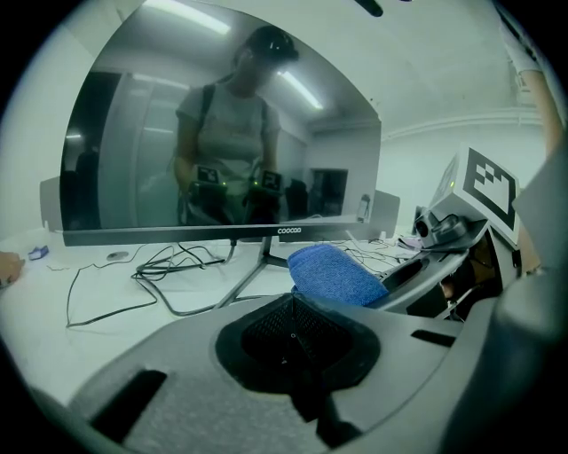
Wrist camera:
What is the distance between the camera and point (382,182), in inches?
111.1in

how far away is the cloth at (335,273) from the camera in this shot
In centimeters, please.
11.5cm

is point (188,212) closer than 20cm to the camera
Yep

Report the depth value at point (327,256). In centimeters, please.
12.9cm

